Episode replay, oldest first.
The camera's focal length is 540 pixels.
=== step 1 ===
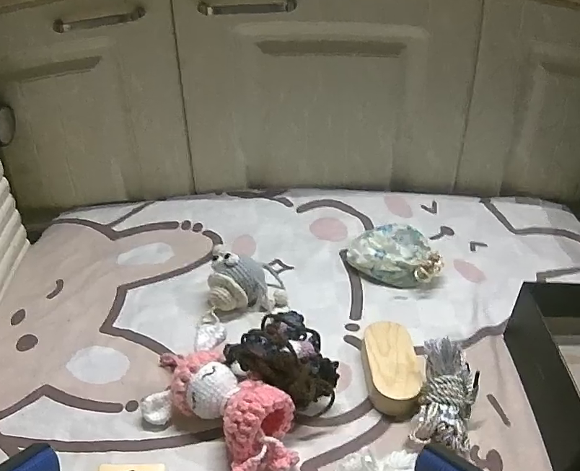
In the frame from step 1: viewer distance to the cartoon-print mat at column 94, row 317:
53.1 centimetres.
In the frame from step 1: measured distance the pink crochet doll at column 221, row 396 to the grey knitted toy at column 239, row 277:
14.0 centimetres.
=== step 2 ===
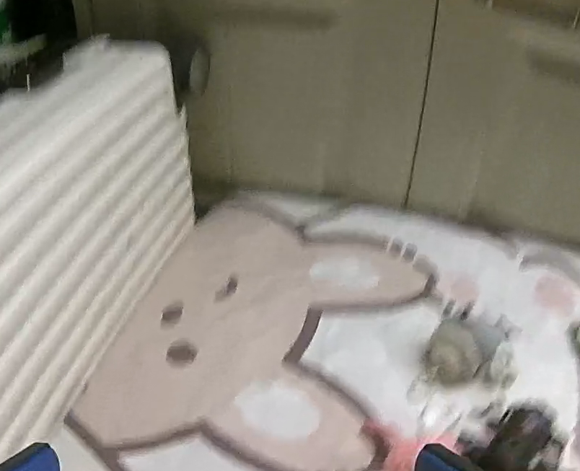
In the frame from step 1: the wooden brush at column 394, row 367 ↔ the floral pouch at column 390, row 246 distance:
17.1 centimetres.
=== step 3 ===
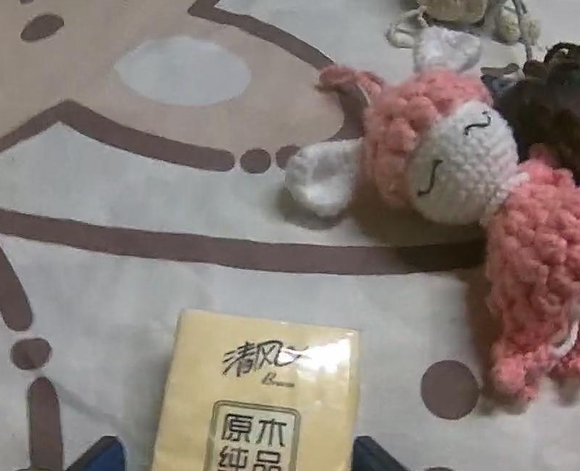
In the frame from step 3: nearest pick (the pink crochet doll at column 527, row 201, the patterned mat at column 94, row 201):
The pink crochet doll.
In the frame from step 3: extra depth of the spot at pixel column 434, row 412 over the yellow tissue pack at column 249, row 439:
3.2 centimetres.
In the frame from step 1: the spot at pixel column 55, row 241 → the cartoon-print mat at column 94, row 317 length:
16.5 centimetres.
